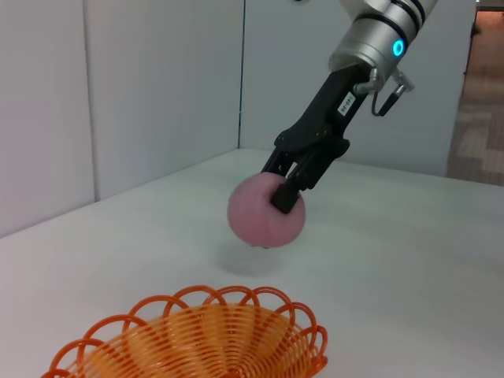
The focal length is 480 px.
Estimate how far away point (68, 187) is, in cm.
56.5
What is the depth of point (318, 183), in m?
0.724
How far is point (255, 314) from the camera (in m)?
0.327
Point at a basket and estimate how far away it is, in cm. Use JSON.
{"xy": [219, 339], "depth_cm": 31.6}
